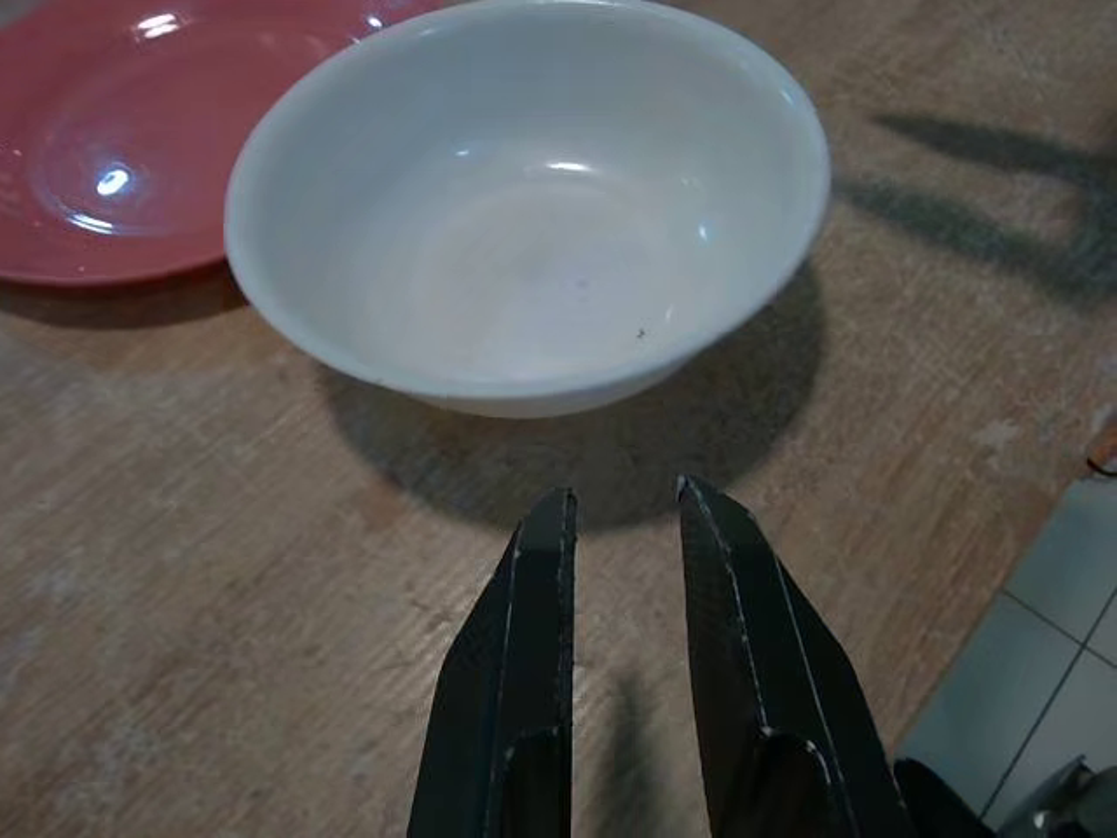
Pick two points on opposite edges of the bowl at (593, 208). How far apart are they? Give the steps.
Physical size ≈ 14.9 cm
Opposite edges: (226, 208), (822, 208)
Size in pixels = 822 - 226 = 596 px
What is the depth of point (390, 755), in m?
0.157
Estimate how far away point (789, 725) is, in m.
0.066
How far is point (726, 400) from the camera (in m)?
0.203
